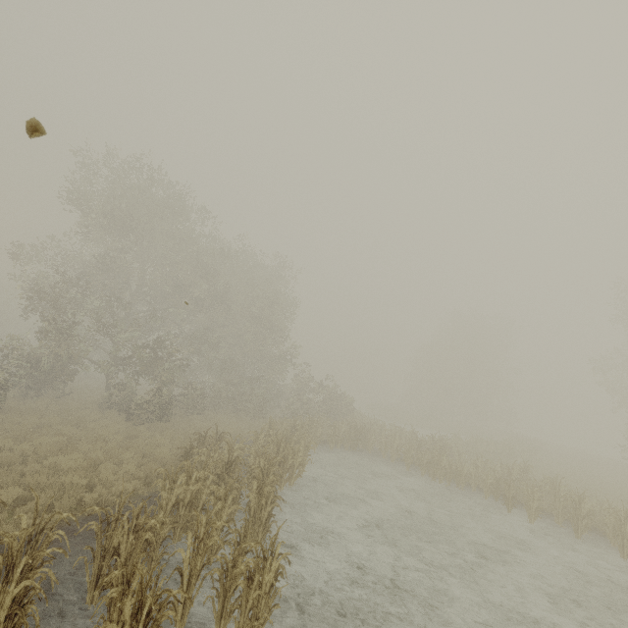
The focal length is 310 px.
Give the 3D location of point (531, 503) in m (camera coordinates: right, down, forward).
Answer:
(8.96, 7.83, 12.95)

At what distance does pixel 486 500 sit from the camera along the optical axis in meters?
15.0

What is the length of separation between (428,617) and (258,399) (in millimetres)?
20814

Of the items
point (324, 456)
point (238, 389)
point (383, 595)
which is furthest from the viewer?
point (238, 389)

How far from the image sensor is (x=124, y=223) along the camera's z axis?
20.1 metres

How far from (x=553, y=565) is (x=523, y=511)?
502cm

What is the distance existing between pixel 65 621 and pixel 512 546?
41.1 ft

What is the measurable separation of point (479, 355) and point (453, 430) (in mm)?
10592

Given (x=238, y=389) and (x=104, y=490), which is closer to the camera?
(x=104, y=490)

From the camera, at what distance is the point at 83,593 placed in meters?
5.75

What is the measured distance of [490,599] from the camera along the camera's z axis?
25.1ft

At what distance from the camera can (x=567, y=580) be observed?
29.8ft

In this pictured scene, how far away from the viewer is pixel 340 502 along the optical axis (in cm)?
1205

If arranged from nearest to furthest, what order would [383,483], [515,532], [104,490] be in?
[104,490] < [515,532] < [383,483]

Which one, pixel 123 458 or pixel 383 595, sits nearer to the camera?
pixel 383 595

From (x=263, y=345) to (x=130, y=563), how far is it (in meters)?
20.9

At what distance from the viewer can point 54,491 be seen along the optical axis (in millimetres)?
8641

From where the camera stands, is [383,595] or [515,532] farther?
[515,532]

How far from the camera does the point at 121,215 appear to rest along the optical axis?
765 inches

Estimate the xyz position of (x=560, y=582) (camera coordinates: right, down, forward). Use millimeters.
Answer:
(7006, 7619, 8914)
